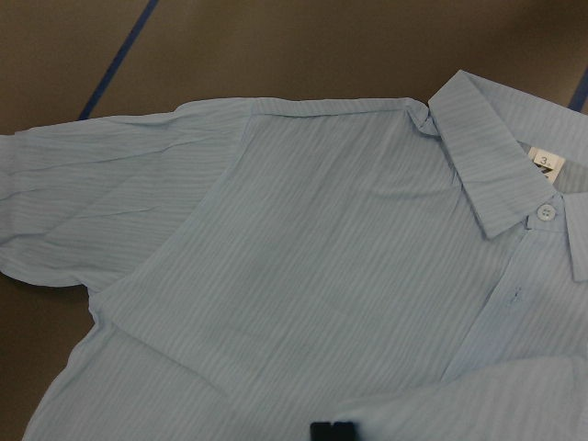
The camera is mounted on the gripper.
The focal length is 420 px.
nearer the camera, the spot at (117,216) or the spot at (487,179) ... spot at (487,179)
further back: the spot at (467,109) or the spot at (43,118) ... spot at (43,118)
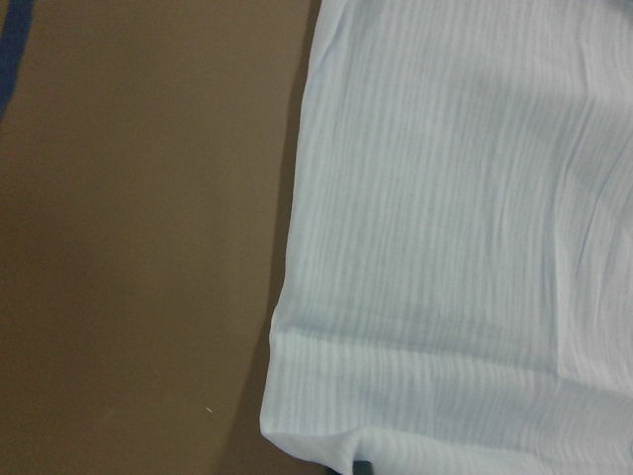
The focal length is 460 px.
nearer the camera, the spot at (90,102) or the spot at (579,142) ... spot at (90,102)
